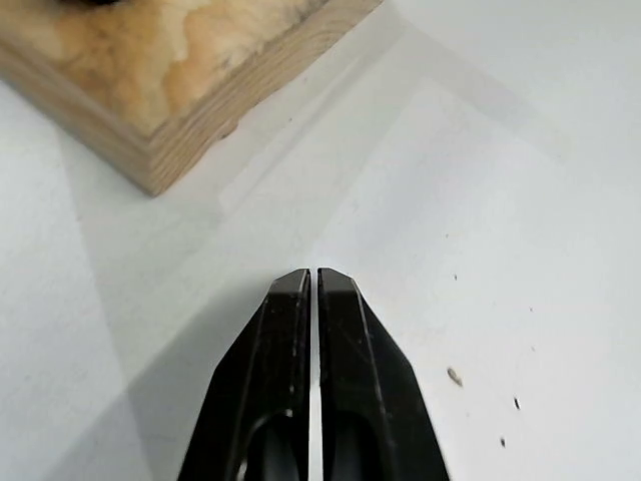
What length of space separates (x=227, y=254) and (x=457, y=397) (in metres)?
0.093

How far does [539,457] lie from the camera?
10.6 cm

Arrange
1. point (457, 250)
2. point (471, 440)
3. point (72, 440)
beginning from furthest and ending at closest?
1. point (457, 250)
2. point (471, 440)
3. point (72, 440)

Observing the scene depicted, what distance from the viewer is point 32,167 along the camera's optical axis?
0.093 m

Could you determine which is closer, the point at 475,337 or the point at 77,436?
the point at 77,436

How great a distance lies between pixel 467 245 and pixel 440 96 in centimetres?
7.8

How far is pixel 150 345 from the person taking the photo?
8.7 cm

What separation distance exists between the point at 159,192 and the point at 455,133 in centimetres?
13.2

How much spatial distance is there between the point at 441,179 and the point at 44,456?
0.527 feet

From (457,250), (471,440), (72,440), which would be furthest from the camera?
(457,250)

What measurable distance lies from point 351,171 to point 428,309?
0.204ft

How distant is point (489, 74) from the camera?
165mm

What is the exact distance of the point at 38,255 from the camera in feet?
0.287

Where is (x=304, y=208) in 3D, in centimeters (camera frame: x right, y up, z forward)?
(-0.4, 1.9, 11.4)

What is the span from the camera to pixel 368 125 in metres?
0.134

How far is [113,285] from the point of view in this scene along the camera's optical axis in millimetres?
90

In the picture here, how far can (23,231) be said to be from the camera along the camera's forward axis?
88 millimetres

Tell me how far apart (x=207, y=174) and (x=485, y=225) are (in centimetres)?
11.6

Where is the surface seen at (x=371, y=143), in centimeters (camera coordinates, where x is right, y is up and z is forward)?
(2.4, 5.0, 13.2)

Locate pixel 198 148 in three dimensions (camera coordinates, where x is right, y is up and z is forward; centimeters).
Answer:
(-4.0, 3.8, 10.5)

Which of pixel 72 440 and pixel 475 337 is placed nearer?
pixel 72 440

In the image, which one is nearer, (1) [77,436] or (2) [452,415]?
(1) [77,436]

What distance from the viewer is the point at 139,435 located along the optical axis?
8.0 cm
